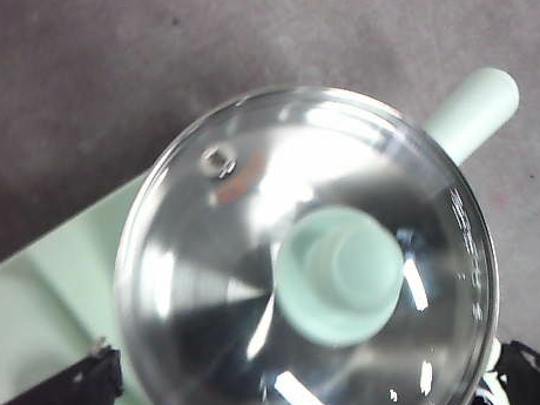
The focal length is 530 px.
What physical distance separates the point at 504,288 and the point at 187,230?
28.3 centimetres

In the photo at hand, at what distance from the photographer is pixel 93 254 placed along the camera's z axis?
27.5 cm

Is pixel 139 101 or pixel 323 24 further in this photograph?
pixel 323 24

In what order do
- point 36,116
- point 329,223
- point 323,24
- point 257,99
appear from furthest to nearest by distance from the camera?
1. point 323,24
2. point 36,116
3. point 257,99
4. point 329,223

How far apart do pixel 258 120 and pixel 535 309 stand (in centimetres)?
29.3

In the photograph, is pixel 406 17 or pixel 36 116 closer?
pixel 36 116

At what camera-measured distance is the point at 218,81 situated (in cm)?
37.3

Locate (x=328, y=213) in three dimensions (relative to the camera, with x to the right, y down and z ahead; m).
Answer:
(0.021, 0.004, 0.192)

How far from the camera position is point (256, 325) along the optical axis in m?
0.204

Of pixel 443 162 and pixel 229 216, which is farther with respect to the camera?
pixel 443 162

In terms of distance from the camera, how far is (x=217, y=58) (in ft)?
1.236

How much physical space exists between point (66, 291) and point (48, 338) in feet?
0.109

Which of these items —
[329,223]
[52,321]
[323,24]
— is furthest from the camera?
[323,24]

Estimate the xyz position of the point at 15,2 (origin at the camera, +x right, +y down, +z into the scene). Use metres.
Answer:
(-0.157, -0.124, 0.355)

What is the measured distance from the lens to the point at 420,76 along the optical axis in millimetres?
411

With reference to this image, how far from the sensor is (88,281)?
0.889 ft

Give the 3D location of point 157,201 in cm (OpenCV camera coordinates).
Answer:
(-4.1, 0.0, 20.2)

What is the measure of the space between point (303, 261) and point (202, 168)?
0.054 metres

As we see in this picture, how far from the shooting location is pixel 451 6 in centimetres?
43.2

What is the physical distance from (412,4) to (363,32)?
5.2 centimetres

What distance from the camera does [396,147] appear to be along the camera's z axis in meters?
0.228

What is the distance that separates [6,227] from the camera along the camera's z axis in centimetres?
32.3
